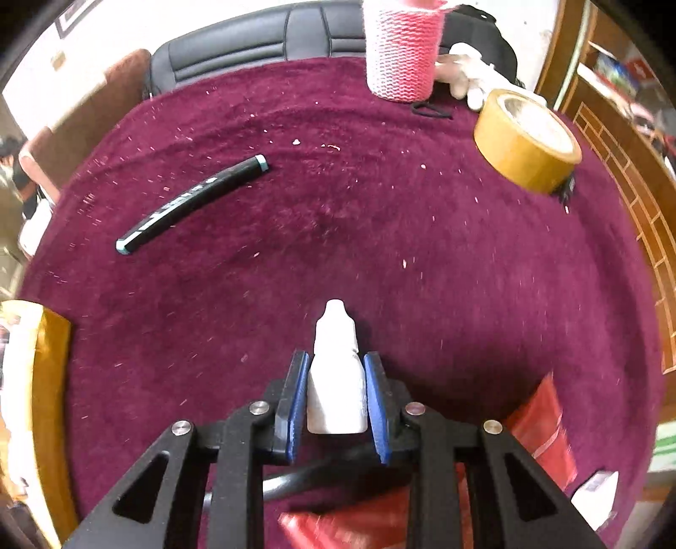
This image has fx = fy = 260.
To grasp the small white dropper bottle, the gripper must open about 2.2 cm.
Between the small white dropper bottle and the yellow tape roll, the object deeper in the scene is the yellow tape roll.
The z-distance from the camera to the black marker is 19.0 cm.
